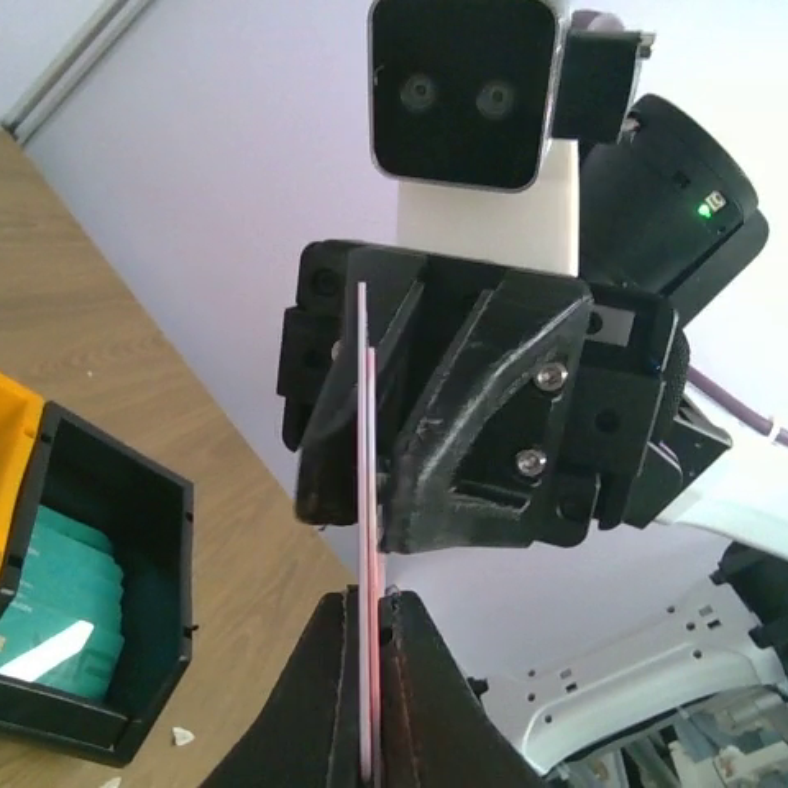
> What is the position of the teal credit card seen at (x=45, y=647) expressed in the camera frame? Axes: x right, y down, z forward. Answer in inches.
(-7.3, 5.5, 14.4)
